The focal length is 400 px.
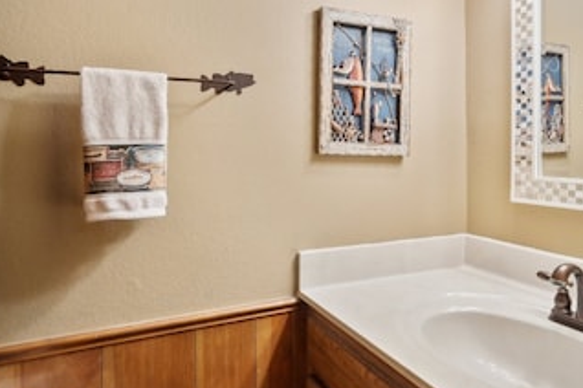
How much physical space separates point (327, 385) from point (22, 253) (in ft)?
2.52

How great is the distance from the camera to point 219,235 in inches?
42.2

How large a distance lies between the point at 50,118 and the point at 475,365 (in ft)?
3.72

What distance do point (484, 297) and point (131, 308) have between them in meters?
0.89

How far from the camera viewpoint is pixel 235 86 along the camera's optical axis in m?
1.02

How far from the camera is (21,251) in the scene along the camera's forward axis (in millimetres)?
906

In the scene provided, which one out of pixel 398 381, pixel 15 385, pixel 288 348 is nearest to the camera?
pixel 398 381

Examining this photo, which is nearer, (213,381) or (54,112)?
(54,112)

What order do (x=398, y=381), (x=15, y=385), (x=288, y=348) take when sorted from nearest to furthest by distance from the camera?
(x=398, y=381), (x=15, y=385), (x=288, y=348)

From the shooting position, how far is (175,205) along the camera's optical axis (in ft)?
3.34

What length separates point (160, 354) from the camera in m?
1.04

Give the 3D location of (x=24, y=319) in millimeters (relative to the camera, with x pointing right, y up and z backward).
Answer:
(-574, -263, -923)

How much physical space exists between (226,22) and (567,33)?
2.98 ft

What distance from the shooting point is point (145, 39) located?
945 millimetres

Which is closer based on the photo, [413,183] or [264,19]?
[264,19]

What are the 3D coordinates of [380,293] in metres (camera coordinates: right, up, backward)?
(0.24, -0.26, -1.12)

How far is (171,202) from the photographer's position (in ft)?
3.33

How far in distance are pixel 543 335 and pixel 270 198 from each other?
72 cm

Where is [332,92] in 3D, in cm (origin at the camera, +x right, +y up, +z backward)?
(12, 30, -112)

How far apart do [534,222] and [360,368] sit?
2.18 ft

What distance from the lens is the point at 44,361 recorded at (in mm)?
943

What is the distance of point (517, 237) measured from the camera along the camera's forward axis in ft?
3.94
